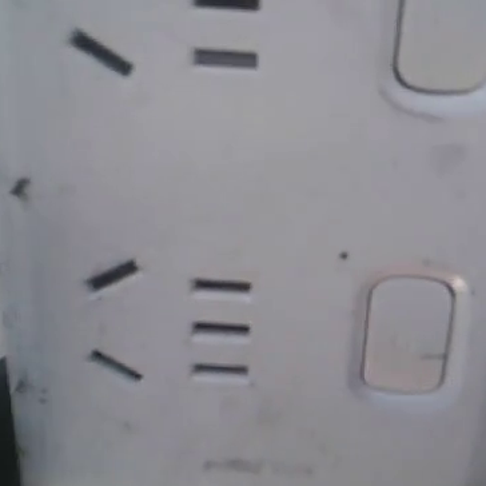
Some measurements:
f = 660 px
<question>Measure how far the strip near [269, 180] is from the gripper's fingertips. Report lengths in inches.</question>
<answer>2.2 in.</answer>
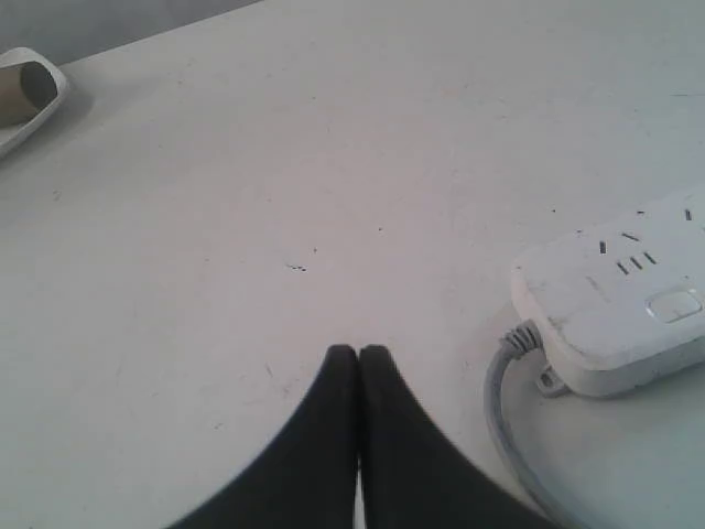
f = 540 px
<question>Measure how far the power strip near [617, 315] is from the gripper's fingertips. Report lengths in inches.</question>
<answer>5.0 in.</answer>
